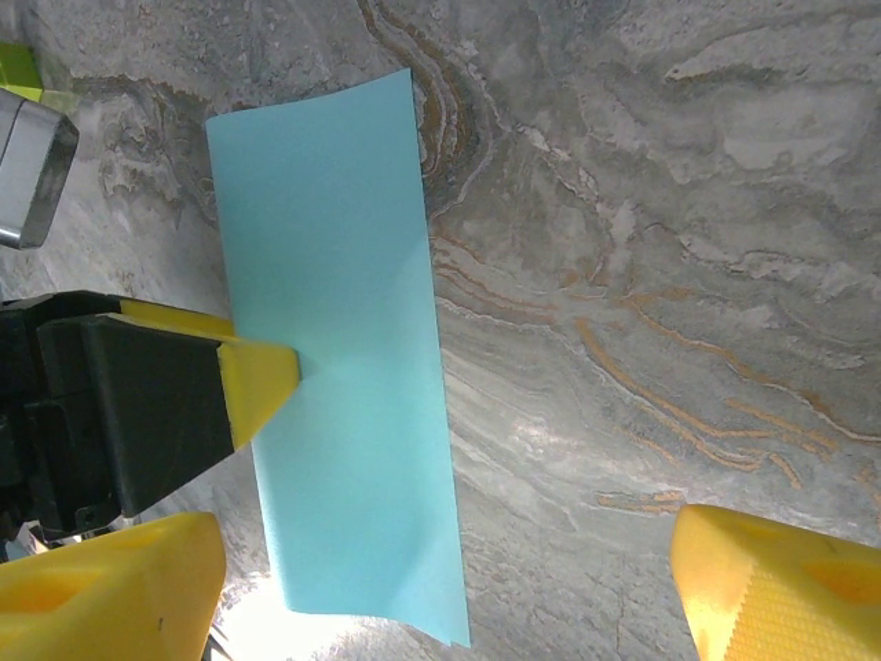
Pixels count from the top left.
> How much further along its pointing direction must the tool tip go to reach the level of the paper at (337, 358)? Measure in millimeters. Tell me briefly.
Looks like 109 mm.
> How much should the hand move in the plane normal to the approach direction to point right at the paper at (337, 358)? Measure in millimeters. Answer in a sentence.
You'd move 40 mm left and 24 mm down.
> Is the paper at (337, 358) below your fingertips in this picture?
No.
